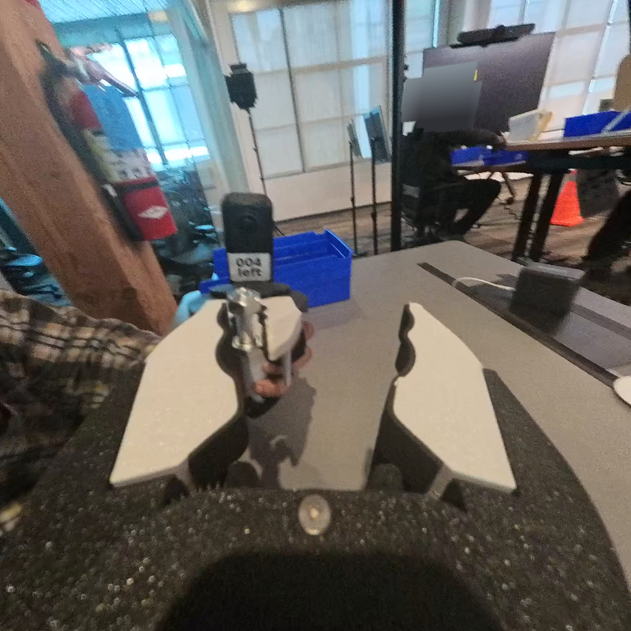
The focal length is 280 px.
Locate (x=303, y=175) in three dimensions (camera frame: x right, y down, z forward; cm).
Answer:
(-18.9, -236.7, 477.9)

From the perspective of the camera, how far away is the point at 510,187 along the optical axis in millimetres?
3897

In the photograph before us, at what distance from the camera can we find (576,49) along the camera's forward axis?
4.640 m

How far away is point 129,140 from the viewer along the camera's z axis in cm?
60.6

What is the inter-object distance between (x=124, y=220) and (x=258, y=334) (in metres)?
0.686

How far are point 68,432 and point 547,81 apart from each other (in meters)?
7.402

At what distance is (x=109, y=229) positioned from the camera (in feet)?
2.139

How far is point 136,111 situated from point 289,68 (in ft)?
7.370

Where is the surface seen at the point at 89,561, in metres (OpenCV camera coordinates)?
(-0.037, 0.041, 0.045)

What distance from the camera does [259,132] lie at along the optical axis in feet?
14.519

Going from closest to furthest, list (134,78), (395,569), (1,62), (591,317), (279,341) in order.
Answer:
(395,569)
(279,341)
(591,317)
(1,62)
(134,78)

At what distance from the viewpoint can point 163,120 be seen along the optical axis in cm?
401.0

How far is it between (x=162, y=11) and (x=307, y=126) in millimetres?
2084

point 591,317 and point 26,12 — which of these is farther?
point 26,12

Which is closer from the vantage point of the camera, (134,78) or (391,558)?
(391,558)

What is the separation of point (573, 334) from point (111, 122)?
2.971 feet

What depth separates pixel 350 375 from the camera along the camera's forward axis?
0.380 m

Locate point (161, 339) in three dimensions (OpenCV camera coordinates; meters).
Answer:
(-0.208, 0.033, 0.377)

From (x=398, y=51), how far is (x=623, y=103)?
1319mm

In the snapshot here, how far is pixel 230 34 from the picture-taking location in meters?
3.831

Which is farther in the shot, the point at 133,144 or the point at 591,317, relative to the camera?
the point at 133,144

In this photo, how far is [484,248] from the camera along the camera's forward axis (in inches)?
107.78

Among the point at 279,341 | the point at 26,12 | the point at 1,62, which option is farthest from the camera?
the point at 26,12
